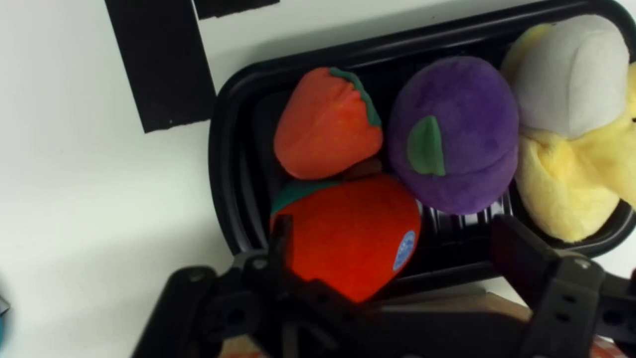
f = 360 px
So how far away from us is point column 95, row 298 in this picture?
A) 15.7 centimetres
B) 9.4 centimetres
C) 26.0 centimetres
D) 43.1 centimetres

C

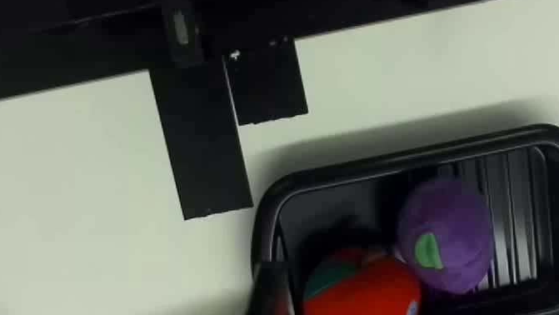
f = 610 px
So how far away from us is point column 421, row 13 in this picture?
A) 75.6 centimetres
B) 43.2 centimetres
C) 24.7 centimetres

B

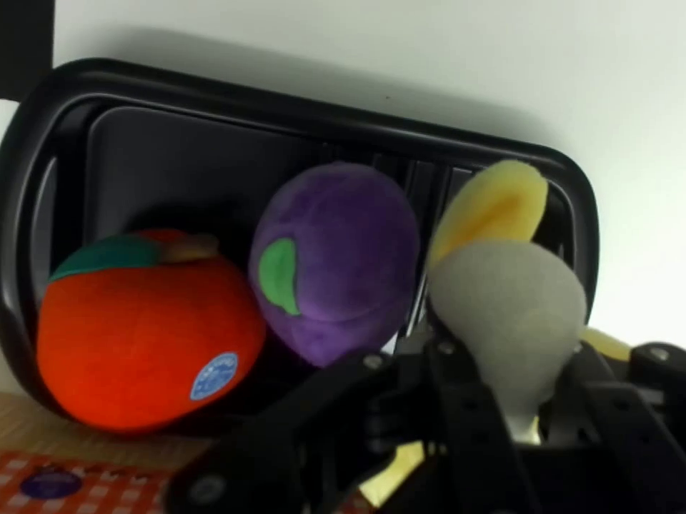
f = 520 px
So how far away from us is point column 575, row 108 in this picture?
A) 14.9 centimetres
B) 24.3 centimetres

B

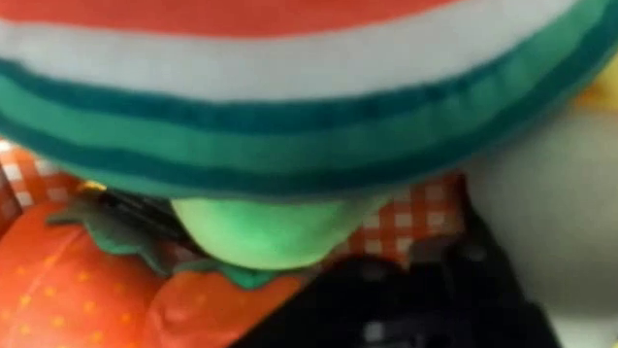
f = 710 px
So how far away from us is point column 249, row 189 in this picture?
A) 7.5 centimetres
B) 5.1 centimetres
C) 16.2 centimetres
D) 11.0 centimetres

D

